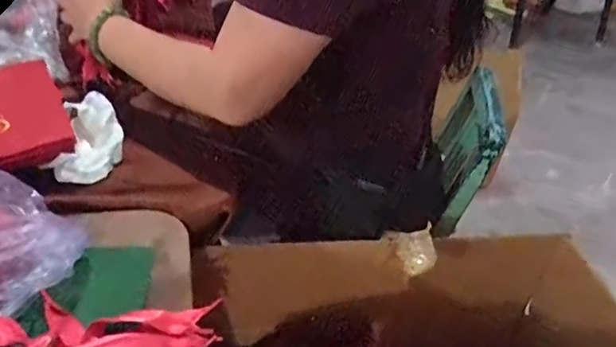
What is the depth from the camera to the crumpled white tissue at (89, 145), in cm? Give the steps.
Edges: (90, 91), (90, 184)
Real size across the line of sight ~ 10.7 cm
Size in the image = 184 - 91 = 93 px
Focal length ~ 520 px
Distance from the camera = focal length * real size / size in the image = 520 * 10.7 / 93 = 59.8 cm
